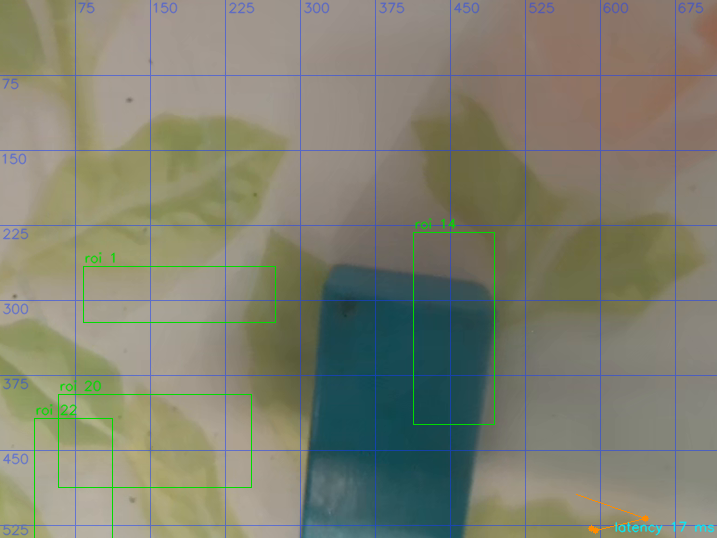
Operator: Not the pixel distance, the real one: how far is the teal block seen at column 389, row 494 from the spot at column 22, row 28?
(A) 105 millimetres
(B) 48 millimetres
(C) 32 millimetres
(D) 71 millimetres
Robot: A
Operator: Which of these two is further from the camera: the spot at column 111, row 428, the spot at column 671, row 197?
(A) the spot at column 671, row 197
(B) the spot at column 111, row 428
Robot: B
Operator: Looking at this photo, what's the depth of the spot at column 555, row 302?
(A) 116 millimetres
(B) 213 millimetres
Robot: A
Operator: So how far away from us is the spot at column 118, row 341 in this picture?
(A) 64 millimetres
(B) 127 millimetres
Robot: B
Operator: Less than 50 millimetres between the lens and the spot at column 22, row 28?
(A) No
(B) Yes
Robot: A
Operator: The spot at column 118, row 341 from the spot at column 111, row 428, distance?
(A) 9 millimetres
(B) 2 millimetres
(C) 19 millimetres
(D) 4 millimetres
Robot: C
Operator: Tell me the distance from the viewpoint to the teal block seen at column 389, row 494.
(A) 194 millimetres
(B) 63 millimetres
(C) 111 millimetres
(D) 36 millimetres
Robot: C
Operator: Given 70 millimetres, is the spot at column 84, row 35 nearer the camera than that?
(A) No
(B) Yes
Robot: A
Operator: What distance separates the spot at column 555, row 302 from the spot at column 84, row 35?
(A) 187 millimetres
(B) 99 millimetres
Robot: B
